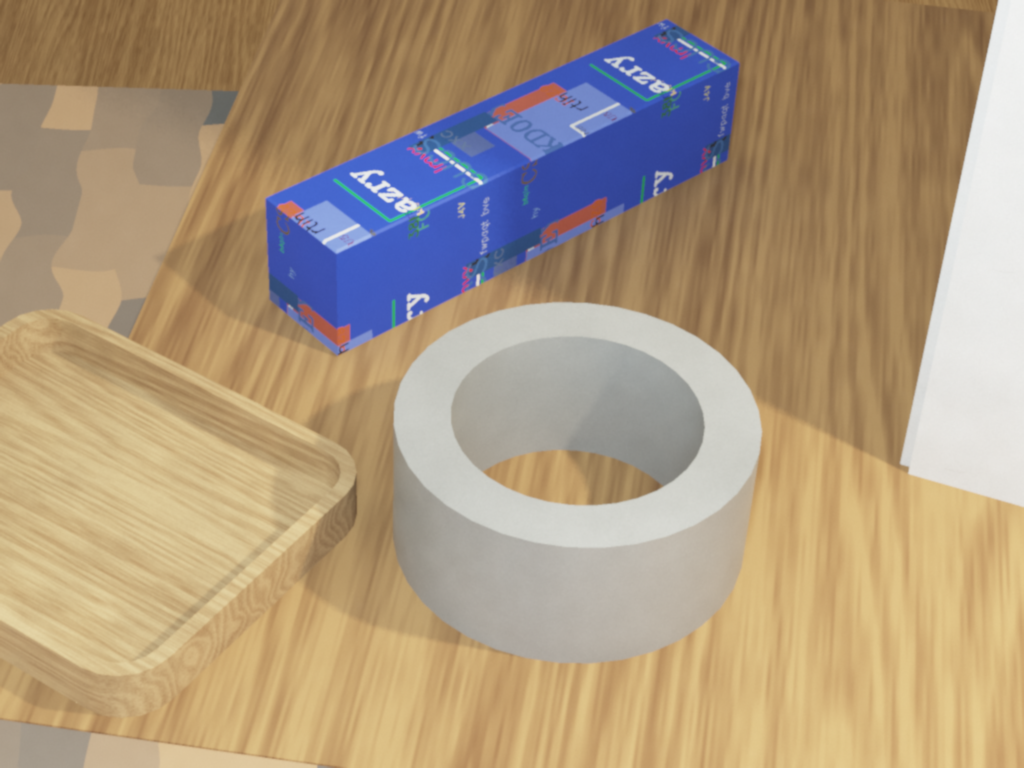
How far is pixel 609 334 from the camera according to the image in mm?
679

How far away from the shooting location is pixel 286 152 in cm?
83.1

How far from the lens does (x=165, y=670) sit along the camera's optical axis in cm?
61.3

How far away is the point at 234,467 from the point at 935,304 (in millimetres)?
225

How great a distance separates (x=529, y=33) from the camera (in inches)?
35.53

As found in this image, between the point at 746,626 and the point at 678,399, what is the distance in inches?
2.87

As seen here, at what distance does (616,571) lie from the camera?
0.61 metres

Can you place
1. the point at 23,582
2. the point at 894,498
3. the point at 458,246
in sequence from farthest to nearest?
the point at 458,246 → the point at 894,498 → the point at 23,582

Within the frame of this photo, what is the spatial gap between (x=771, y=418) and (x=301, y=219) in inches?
6.69

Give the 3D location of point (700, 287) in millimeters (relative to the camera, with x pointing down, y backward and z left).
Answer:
(-34, -777, -67)

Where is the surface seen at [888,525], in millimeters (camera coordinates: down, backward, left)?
(45, -688, -119)

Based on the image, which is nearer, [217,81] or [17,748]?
[17,748]

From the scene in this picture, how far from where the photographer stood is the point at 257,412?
2.265ft

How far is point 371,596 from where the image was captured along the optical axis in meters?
0.66

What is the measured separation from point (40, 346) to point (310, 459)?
0.361 feet

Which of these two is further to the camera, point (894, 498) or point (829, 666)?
point (894, 498)

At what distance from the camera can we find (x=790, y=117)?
863 mm
